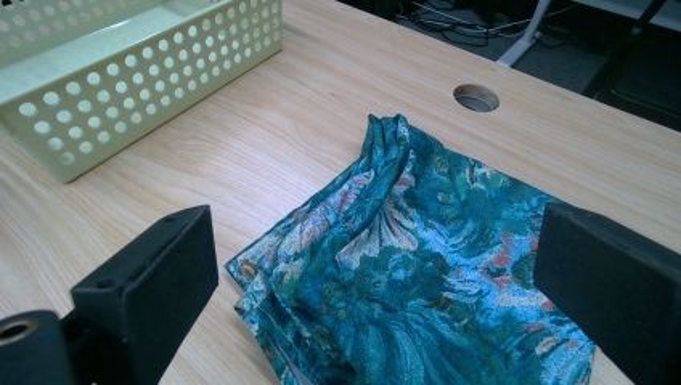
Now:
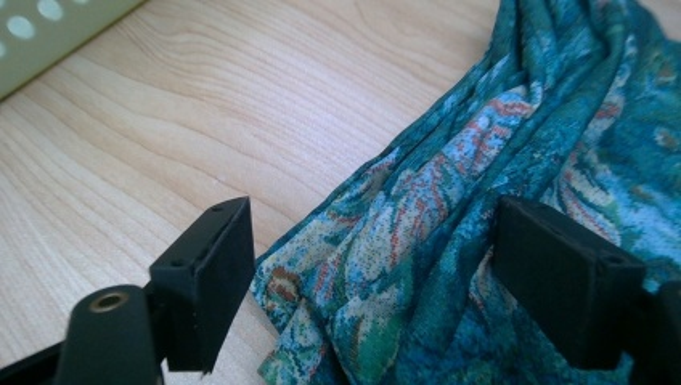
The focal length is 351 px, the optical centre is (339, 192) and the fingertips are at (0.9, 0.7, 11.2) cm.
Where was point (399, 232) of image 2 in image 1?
[303, 234]
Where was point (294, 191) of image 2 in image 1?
[256, 226]
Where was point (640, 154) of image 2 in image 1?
[430, 205]
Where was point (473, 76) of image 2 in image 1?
[352, 166]
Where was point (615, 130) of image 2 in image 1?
[416, 192]
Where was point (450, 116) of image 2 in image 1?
[338, 186]
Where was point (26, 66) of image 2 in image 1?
[99, 157]
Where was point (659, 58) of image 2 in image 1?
[440, 160]
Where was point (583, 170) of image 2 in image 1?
[399, 210]
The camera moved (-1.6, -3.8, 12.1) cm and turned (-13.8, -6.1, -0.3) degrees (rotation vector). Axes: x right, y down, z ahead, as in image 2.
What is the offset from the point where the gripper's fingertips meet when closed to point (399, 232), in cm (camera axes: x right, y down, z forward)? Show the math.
Same point in image 1: (303, 234)
Lens distortion: small
With the camera's turn undone = (303, 234) rotated by (13.8, 6.1, 0.3) degrees = (341, 149)
Parallax in y = 149 - 232 = -83 px
Pixels from centre = 149 - 192 = -43 px
Depth = (focal length * move down - pixels from centre * move ahead) / parallax = (351 * (-3.8) - (-43) * 12.1) / (-83) = (-1333.8 - (-520.3)) / (-83) = -813.5 / (-83) = 9.8 cm
Right of the camera = (x - centre x) * depth / focal length = (399 - 339) * 9.8 / 351 = 1.7 cm
Down from the camera = (y - centre y) * depth / focal length = (232 - 192) * 9.8 / 351 = 1.1 cm
Offset = (right, down, depth) - fingertips = (1.7, 1.1, 9.8) - (0.9, 0.7, 11.2) = (0.8, 0.4, -1.4) cm
Between the fingers? yes
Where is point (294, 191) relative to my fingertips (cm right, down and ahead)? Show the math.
Same point in image 1: (256, 226)
Lens distortion: small
With the camera's turn undone = (256, 226) rotated by (13.8, 6.1, 0.3) degrees = (294, 141)
Parallax in y = 141 - 191 = -50 px
Pixels from centre = 141 - 192 = -51 px
Depth = (focal length * move down - pixels from centre * move ahead) / parallax = (351 * (-3.8) - (-51) * 12.1) / (-50) = (-1333.8 - (-617.1)) / (-50) = -716.7 / (-50) = 14.3 cm
Right of the camera = (x - centre x) * depth / focal length = (294 - 339) * 14.3 / 351 = -1.8 cm
Down from the camera = (y - centre y) * depth / focal length = (191 - 192) * 14.3 / 351 = 0.0 cm
Offset = (right, down, depth) - fingertips = (-1.8, 0.0, 14.3) - (0.9, 0.7, 11.2) = (-2.7, -0.7, 3.1) cm
Between the fingers? no
